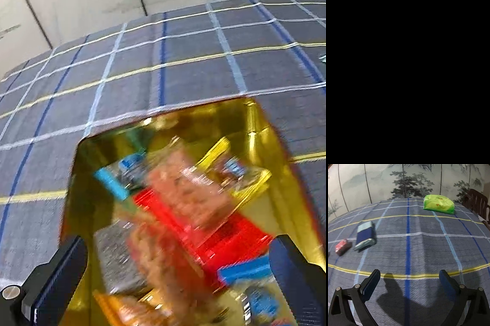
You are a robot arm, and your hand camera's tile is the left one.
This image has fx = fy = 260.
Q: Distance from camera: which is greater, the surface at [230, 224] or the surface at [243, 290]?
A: surface at [230, 224]
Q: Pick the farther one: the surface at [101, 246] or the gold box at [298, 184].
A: surface at [101, 246]
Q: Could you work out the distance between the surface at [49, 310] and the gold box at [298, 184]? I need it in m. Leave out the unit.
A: 0.158
